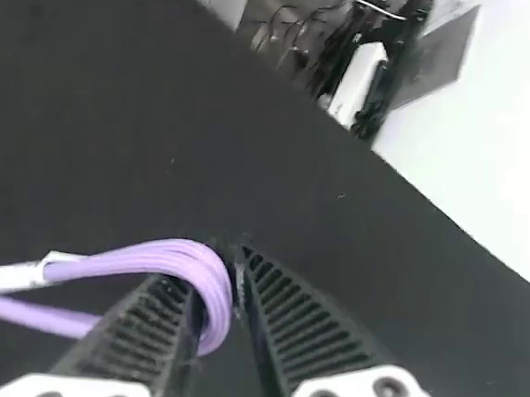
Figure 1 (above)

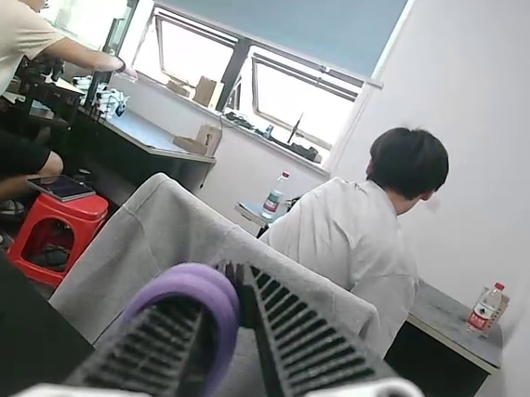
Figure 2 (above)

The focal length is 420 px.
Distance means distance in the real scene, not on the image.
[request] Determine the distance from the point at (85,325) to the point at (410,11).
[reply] 2.190 metres.
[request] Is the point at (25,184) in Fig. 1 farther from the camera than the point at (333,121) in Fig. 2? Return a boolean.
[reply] False
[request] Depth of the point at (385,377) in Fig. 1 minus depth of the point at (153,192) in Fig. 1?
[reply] -0.192 metres.
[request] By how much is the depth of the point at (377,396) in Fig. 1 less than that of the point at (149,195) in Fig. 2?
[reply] 0.655 metres.
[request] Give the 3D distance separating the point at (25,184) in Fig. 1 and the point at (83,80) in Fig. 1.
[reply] 0.075 metres.
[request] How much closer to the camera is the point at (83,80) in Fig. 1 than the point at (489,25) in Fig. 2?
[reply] 1.757 metres.
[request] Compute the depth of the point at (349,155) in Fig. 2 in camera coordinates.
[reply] 2.324 metres.
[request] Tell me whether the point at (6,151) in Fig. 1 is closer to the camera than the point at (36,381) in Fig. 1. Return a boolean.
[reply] False
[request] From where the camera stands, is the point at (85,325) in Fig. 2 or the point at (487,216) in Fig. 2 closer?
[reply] The point at (85,325) in Fig. 2.
